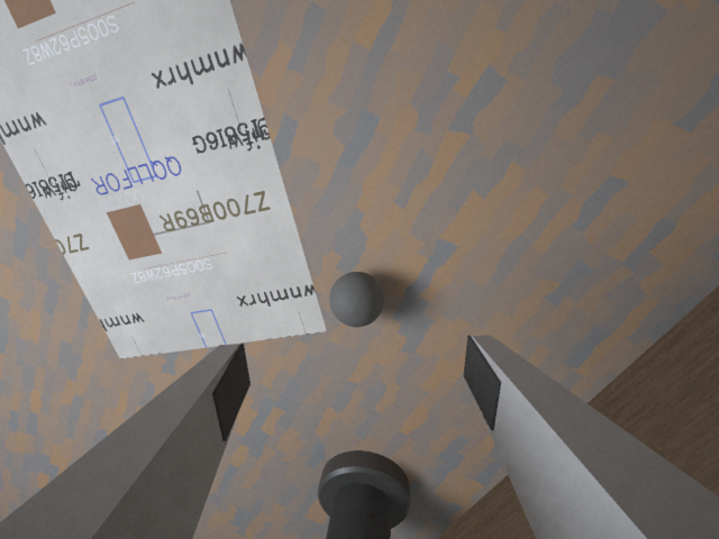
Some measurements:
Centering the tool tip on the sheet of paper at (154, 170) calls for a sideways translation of 147 millimeters to the left.
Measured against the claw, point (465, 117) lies right.
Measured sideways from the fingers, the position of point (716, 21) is 192 millimeters to the right.
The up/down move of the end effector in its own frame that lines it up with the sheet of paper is 54 millimeters up.
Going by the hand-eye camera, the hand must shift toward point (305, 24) up.
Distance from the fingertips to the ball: 102 millimeters.
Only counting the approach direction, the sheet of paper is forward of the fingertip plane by 160 millimeters.
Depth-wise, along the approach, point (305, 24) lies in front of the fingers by 141 millimeters.
